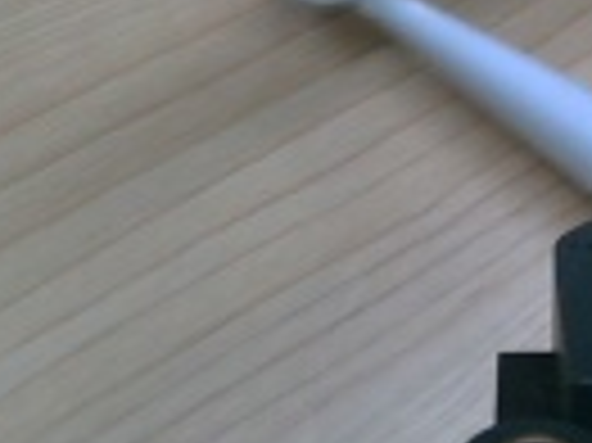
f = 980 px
How far is pixel (x=282, y=273) located from pixel (x=237, y=323) (millimetres)?
11 mm

Is pixel (x=178, y=42) nearer to the point the photo was taken from than pixel (x=282, y=273)? Answer yes or no.
No

What's the camera's distance to pixel (x=79, y=305) (millimetres)?
168 mm

Estimate the camera's range to pixel (x=237, y=323). [millimetres]
164 mm

Distance of pixel (x=192, y=278) relative to pixel (x=79, y=305) (millimetres)?
18 mm

